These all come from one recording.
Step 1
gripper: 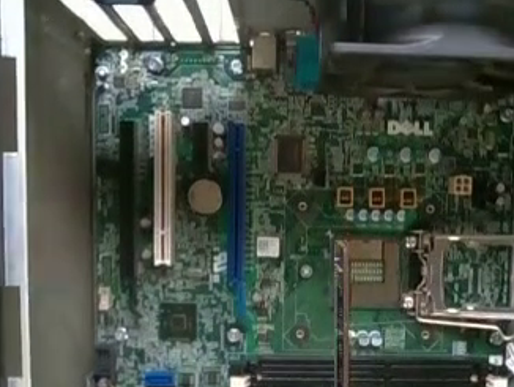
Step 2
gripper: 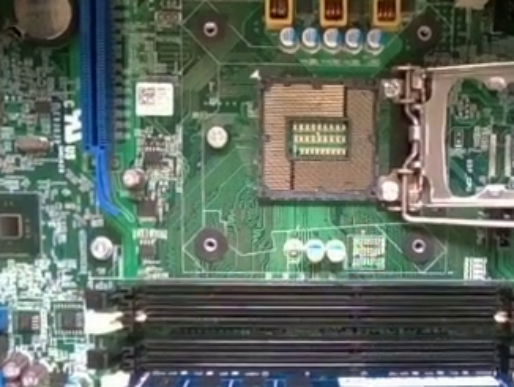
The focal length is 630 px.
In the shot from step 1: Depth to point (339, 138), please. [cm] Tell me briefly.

Approximately 36.5 cm.

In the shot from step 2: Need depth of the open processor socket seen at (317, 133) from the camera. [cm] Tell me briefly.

Roughly 22.2 cm.

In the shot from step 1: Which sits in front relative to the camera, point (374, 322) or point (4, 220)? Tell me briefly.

point (4, 220)

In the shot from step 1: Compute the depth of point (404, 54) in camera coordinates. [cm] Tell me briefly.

Depth: 22.5 cm.

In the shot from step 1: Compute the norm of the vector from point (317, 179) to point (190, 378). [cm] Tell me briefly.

Just about 14.0 cm.

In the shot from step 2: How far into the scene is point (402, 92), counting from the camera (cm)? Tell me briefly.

That's 21.9 cm.

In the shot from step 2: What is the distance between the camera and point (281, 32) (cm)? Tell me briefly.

Close to 22.3 cm.

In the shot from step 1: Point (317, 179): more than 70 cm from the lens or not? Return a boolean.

false

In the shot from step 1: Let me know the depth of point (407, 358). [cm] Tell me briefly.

Point (407, 358) sits about 35.8 cm away.

